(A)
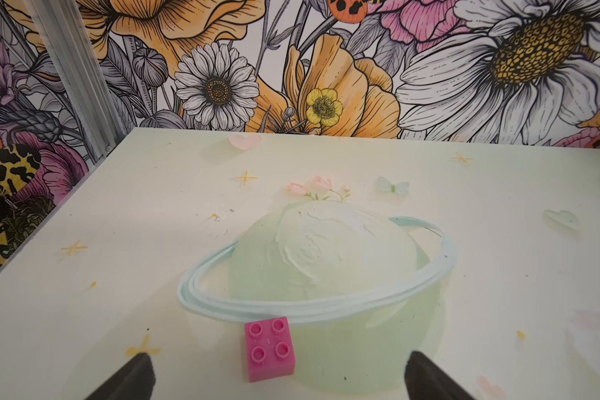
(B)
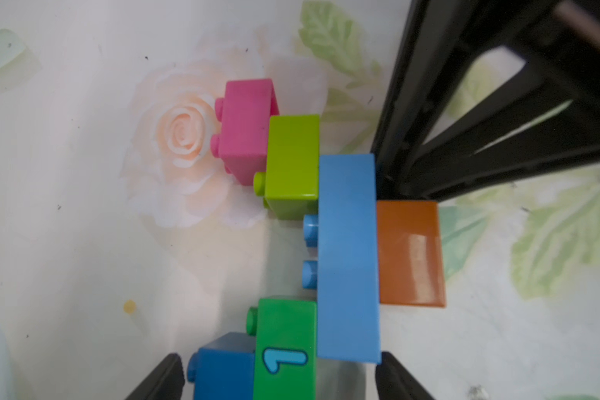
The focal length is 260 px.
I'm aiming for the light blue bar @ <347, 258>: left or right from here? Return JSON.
{"answer": "right"}

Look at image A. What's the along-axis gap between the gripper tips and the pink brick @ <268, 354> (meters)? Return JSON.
{"answer_m": 0.053}

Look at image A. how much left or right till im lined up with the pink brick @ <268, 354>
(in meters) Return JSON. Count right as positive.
{"right_m": -0.009}

